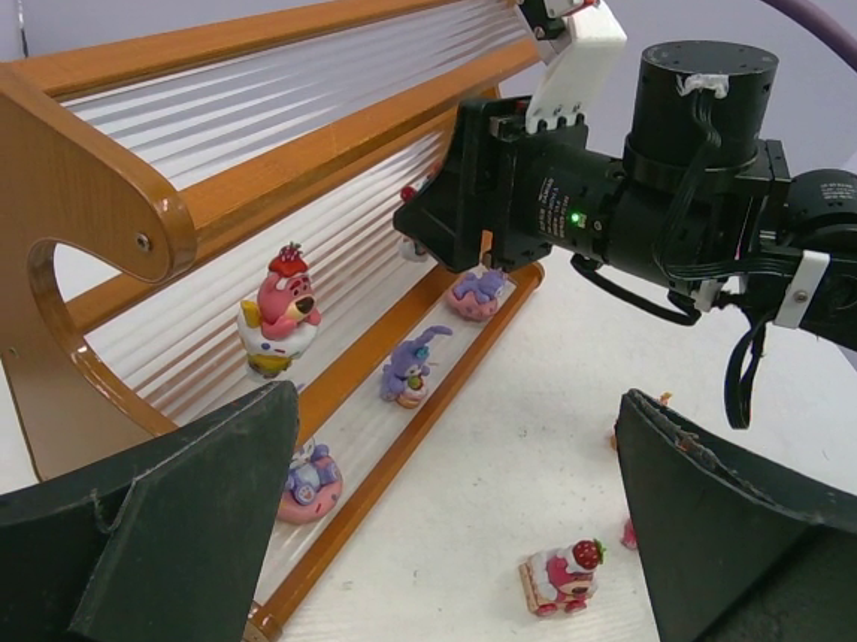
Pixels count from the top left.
1. If a tool sweeps the strawberry cake toy at <559, 583> rightward in the camera image, does the strawberry cake toy at <559, 583> get closer to the purple bunny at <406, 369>?
No
2. Suppose a haze effect is added that grows stronger toward the top of the picture; which of the pink toy at <314, 485> or the purple bunny looks hazier?
The purple bunny
3. Swiping the purple bunny toward the gripper: left or right, from the camera's view?
Right
4. To get the pink toy at <314, 485> sliding toward the strawberry cake toy at <559, 583>, which side of it do I hit, right or left, camera view?
Left
5. Turn the image upside down: which of the pink toy at <314, 485> or the purple bunny would now appear lower?
The purple bunny
